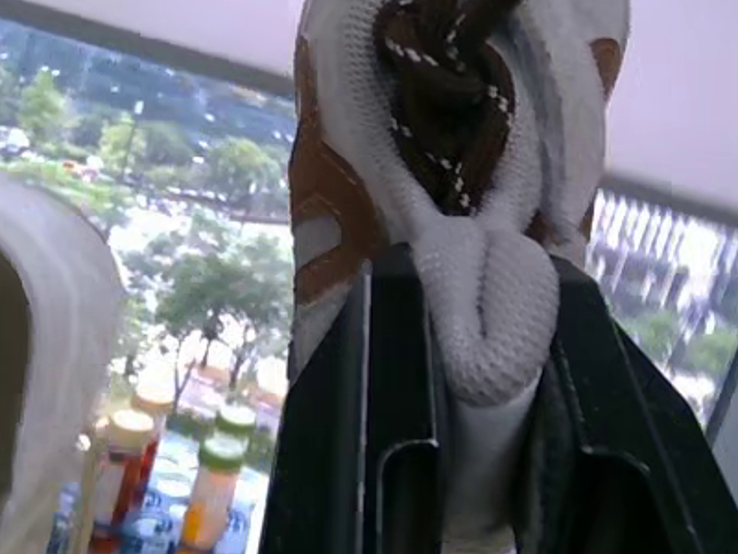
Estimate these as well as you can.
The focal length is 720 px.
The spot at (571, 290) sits 0.076m from the camera.
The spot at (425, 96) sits 0.084m from the camera.
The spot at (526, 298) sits 0.073m from the camera.
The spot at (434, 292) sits 0.074m from the camera.
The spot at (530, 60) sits 0.088m from the camera.
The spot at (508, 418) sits 0.071m from the camera.
